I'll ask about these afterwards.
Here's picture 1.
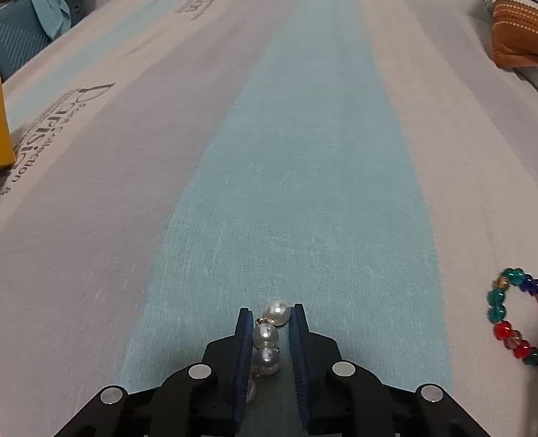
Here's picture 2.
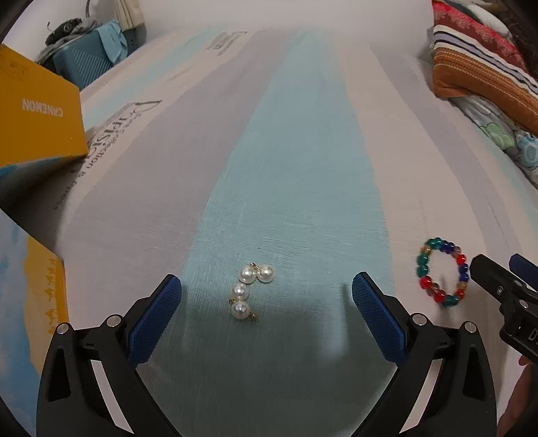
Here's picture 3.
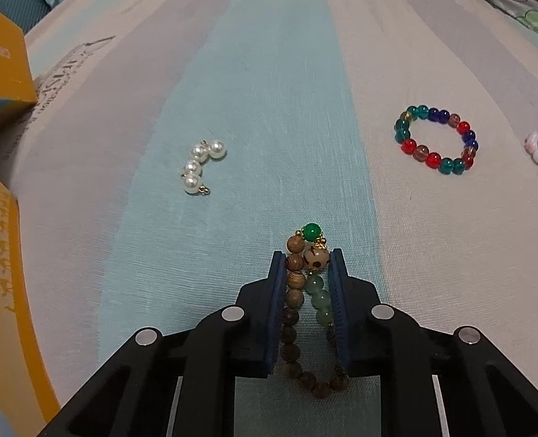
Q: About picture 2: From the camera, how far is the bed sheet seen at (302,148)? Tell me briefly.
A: I'd estimate 21.5 centimetres.
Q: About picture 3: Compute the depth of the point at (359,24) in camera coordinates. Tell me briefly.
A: Maybe 27.7 centimetres.
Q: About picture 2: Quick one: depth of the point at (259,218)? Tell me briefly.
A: Looks like 16.2 centimetres.
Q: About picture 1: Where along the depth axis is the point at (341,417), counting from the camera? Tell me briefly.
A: It's about 6.0 centimetres away.
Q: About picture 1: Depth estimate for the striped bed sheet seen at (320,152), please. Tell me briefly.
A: Maybe 19.5 centimetres.
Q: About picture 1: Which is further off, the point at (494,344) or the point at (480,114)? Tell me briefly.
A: It's the point at (480,114).
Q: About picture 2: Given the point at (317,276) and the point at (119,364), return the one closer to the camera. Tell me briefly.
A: The point at (119,364), I think.
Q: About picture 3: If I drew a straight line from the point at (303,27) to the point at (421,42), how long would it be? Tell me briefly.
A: 14.3 centimetres or so.
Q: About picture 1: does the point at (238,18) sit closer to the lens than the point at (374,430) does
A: No
